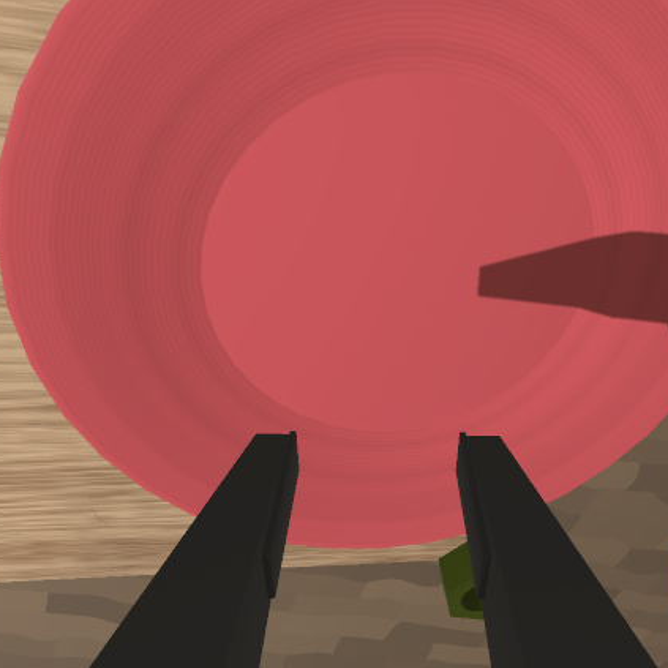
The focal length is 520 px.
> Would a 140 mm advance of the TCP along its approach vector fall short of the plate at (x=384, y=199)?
no
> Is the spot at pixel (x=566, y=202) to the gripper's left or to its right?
right
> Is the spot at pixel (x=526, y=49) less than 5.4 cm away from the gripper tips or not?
no
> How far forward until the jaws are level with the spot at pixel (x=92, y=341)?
2.4 in
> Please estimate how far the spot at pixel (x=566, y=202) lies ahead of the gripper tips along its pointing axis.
3.7 in
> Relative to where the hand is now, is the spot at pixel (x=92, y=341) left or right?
left
